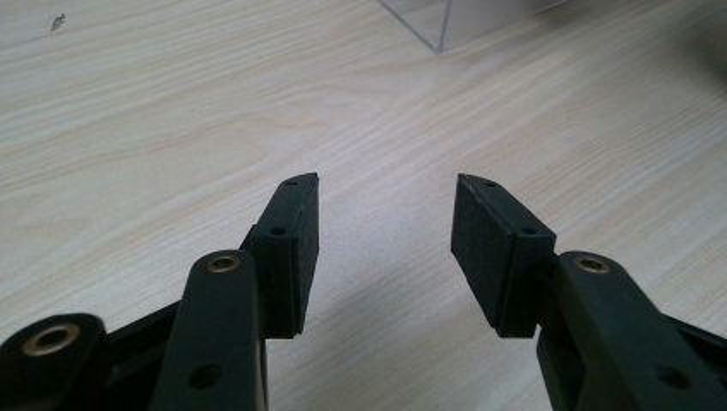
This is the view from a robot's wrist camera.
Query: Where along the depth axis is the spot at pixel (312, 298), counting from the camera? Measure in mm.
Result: about 130 mm
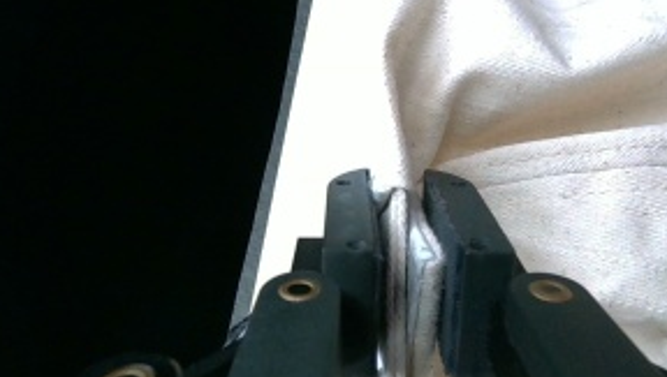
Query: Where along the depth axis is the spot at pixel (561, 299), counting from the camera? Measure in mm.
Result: about 68 mm
